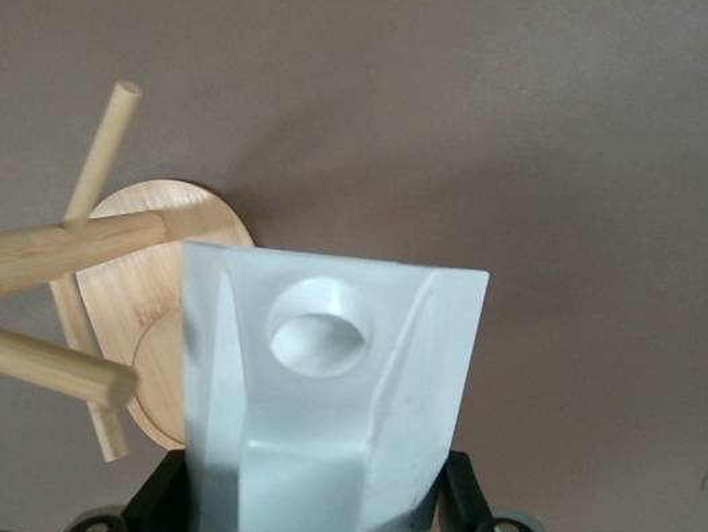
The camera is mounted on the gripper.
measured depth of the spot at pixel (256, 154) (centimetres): 37.6
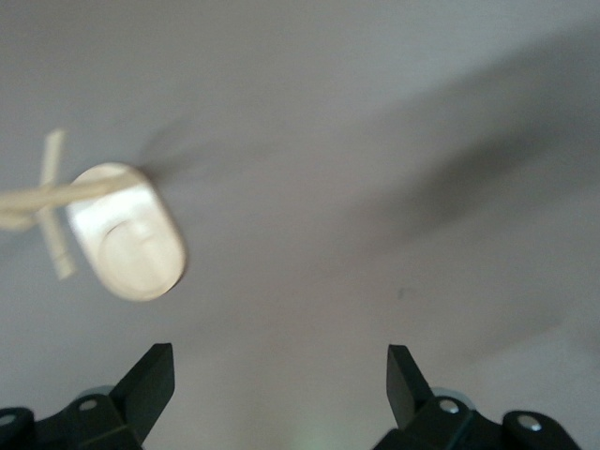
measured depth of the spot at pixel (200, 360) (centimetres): 61.3
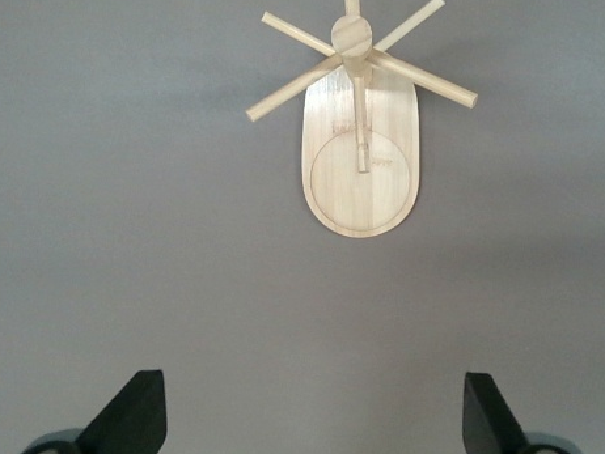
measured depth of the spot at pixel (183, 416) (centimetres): 69.9
